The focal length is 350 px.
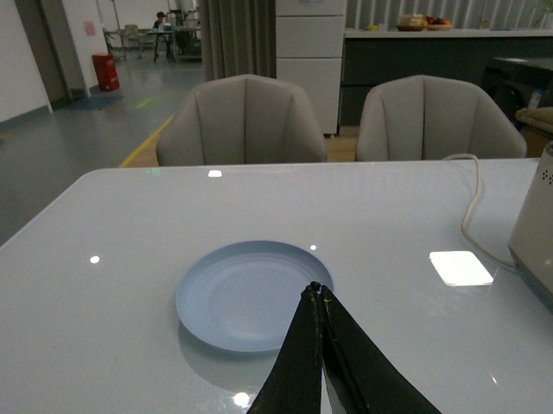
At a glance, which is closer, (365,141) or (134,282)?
(134,282)

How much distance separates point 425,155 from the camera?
1.04m

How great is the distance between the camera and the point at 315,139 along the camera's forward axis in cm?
92.4

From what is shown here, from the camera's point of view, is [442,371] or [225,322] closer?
[442,371]

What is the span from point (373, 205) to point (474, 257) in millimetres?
205

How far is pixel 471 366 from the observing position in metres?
0.36

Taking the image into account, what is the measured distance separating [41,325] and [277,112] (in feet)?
2.49

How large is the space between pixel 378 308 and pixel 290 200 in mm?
316

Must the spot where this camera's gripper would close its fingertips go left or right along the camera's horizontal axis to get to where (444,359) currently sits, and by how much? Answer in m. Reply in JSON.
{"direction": "right", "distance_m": 0.174}

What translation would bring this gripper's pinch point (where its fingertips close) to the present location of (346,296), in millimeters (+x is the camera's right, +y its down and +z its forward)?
(82, 89, 349)

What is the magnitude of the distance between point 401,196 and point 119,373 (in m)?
0.57

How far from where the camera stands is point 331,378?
0.262 ft

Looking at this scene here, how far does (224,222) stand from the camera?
62.6 cm

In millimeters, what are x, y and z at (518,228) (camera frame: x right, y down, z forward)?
(339, 24, 479)

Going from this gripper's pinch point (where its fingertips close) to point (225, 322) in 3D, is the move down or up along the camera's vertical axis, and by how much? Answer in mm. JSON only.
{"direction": "down", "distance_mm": 111}

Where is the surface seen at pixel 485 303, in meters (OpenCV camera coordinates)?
(0.267, 0.117, 0.437)

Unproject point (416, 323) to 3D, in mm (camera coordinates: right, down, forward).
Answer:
(170, 134, 414)

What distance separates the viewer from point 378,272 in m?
0.49

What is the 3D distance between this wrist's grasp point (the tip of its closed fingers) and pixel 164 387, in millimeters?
318

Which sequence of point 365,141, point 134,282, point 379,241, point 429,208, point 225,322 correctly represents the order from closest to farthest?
point 225,322
point 134,282
point 379,241
point 429,208
point 365,141

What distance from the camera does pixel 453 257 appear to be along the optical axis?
1.695 feet

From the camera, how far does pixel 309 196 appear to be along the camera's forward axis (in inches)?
27.92

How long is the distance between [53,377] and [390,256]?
0.45 metres

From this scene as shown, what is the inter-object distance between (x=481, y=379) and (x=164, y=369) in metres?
0.33

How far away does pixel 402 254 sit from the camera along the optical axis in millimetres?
528

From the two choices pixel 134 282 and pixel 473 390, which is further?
pixel 134 282

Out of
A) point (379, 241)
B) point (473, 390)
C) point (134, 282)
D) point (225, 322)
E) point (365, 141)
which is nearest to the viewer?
point (473, 390)
